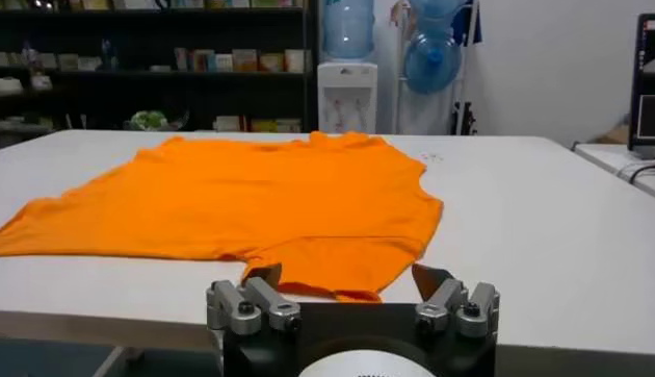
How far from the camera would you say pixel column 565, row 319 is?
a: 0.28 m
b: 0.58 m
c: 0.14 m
a: 0.28 m

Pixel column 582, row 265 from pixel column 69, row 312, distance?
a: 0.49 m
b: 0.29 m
a: 0.49 m

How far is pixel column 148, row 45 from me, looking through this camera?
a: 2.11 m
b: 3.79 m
a: 2.11 m

